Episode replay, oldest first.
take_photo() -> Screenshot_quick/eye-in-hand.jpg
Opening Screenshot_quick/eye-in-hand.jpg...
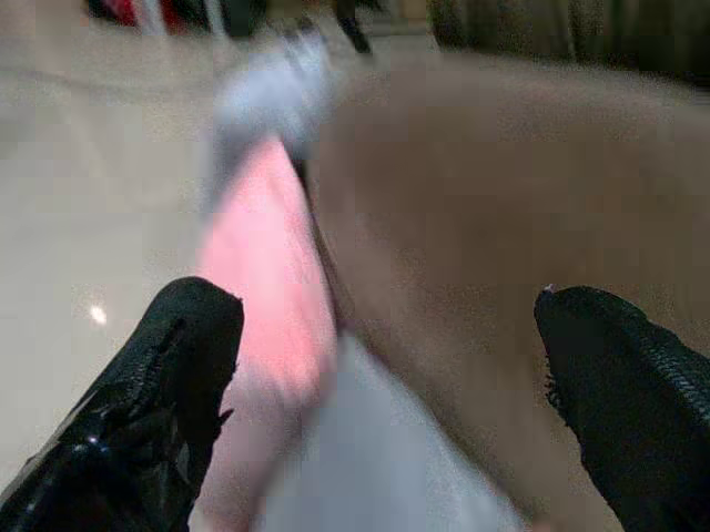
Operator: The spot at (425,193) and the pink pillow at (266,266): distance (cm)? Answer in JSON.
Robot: {"result_cm": 13.8}
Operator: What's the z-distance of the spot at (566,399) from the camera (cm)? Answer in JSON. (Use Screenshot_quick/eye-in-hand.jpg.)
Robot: {"result_cm": 9.2}
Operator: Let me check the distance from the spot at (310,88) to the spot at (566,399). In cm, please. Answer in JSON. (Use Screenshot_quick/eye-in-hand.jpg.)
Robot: {"result_cm": 49.6}
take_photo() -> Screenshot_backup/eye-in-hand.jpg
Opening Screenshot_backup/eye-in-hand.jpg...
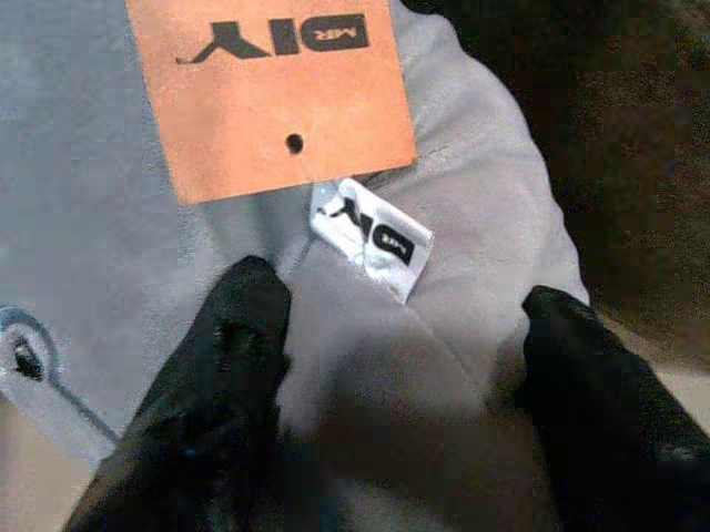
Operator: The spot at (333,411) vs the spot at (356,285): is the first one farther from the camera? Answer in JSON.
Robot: {"result": false}
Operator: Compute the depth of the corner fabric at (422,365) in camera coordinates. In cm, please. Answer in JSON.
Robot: {"result_cm": 8.6}
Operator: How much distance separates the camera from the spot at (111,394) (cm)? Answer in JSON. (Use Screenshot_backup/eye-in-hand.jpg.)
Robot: {"result_cm": 10.4}
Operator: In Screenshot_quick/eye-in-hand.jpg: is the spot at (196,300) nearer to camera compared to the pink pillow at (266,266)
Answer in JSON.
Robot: {"result": true}
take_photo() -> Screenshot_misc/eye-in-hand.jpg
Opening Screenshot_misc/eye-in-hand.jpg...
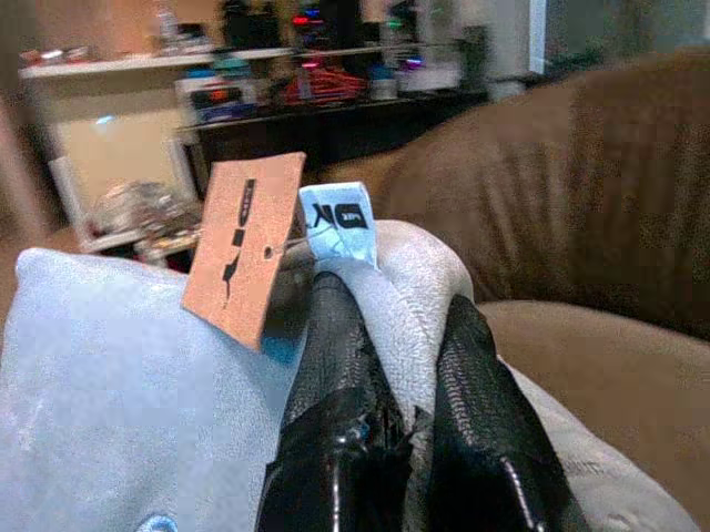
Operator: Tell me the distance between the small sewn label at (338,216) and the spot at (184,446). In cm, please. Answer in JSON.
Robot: {"result_cm": 7.0}
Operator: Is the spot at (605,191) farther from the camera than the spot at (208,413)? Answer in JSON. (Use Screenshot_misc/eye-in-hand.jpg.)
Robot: {"result": true}
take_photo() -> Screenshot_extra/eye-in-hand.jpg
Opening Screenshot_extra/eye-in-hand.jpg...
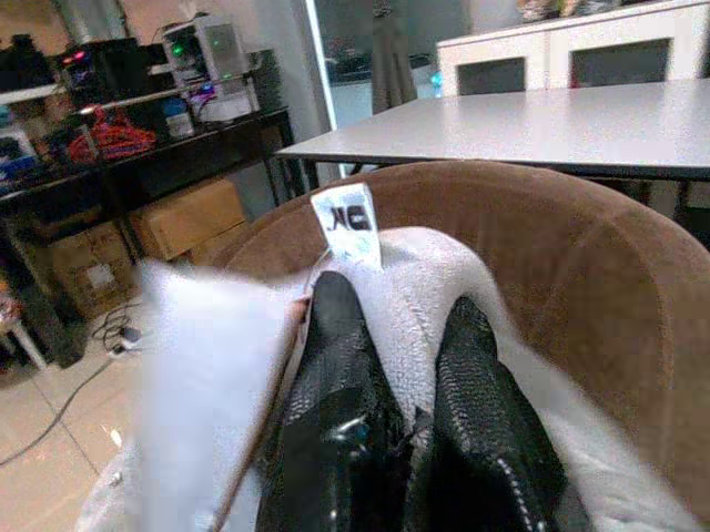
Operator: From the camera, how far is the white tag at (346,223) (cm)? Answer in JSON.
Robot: {"result_cm": 8.8}
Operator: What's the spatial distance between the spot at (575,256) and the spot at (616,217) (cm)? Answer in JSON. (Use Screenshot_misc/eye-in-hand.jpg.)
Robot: {"result_cm": 7.5}
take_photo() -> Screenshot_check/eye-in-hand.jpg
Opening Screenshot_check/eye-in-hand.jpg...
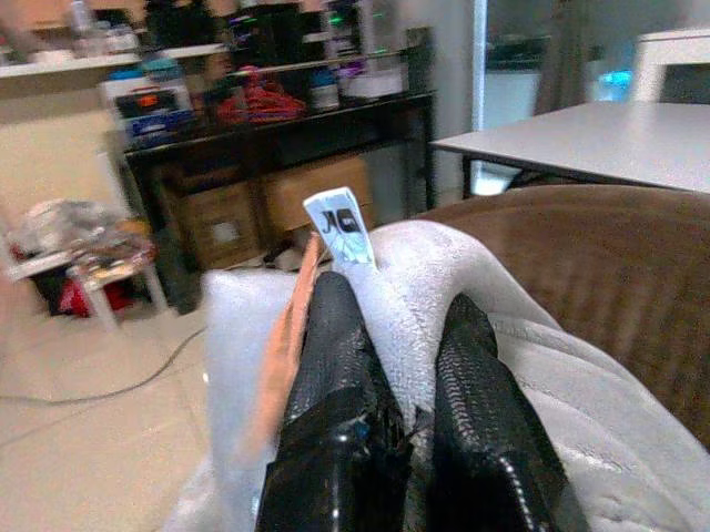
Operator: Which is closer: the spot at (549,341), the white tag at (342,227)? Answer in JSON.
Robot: {"result": "white tag at (342,227)"}
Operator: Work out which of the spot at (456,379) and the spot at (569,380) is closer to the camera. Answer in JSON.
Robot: {"result": "spot at (456,379)"}
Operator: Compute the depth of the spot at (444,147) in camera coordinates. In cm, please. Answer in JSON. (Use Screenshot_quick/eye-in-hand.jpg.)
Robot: {"result_cm": 38.0}
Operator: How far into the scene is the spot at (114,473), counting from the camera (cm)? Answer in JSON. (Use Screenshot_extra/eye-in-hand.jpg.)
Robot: {"result_cm": 73.6}
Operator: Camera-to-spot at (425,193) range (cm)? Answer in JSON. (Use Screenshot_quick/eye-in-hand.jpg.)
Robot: {"result_cm": 34.6}
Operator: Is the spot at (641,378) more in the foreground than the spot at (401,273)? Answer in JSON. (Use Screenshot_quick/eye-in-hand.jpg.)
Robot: {"result": true}
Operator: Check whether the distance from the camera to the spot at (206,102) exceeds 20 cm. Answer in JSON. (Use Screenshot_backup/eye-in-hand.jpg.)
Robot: {"result": false}
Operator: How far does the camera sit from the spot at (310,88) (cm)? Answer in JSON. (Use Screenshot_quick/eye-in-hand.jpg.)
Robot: {"result_cm": 52.2}
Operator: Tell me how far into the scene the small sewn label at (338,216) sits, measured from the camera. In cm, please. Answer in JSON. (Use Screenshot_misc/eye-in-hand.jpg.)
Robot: {"result_cm": 9.4}
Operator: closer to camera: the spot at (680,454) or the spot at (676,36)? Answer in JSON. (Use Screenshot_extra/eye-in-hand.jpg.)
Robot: {"result": "spot at (680,454)"}
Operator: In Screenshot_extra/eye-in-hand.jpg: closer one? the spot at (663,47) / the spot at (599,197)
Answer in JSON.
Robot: {"result": "spot at (599,197)"}
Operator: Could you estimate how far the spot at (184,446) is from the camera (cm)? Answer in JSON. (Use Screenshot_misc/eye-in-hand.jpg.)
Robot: {"result_cm": 11.3}
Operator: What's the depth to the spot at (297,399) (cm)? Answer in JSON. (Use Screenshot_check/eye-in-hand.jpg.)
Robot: {"result_cm": 6.1}
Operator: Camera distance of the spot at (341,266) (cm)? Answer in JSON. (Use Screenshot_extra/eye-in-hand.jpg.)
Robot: {"result_cm": 8.6}
